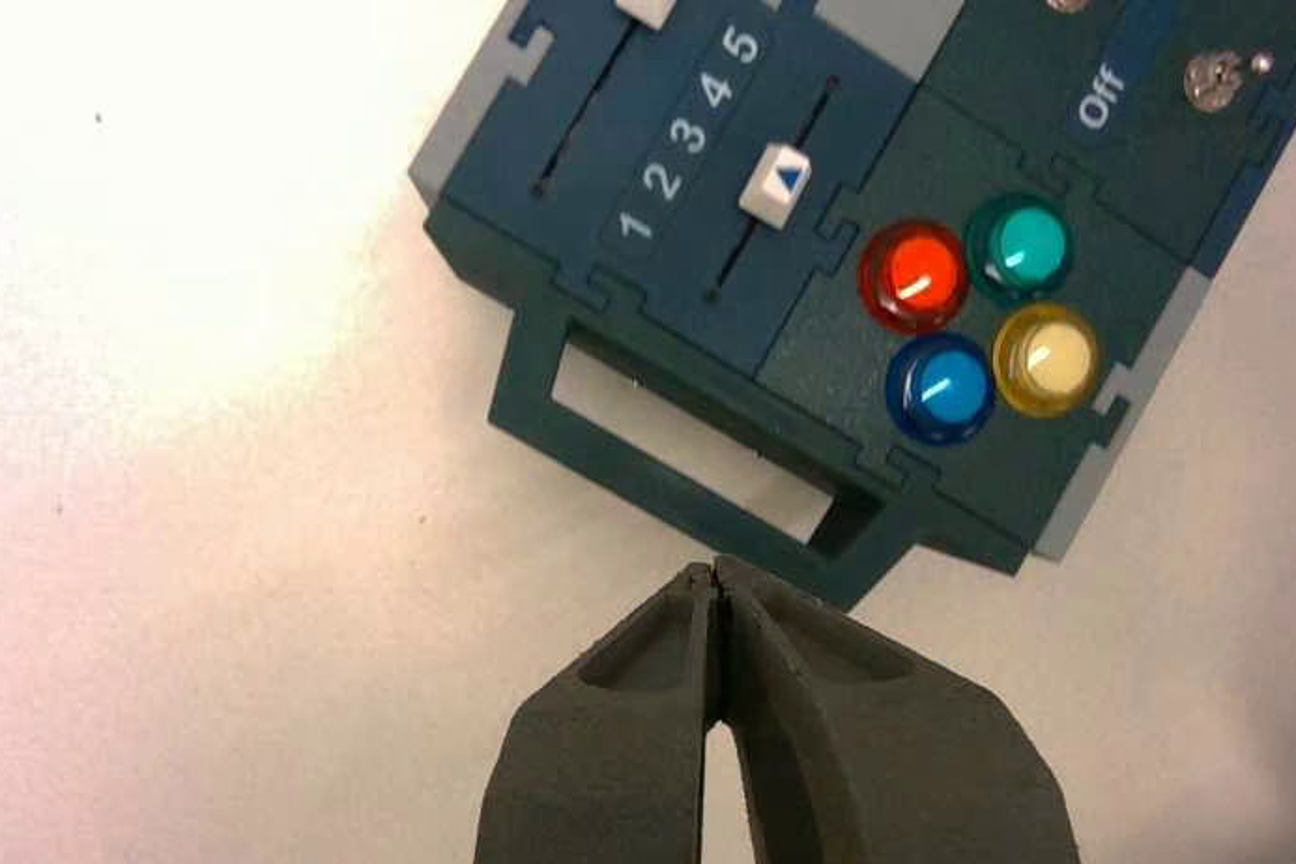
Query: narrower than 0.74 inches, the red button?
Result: no
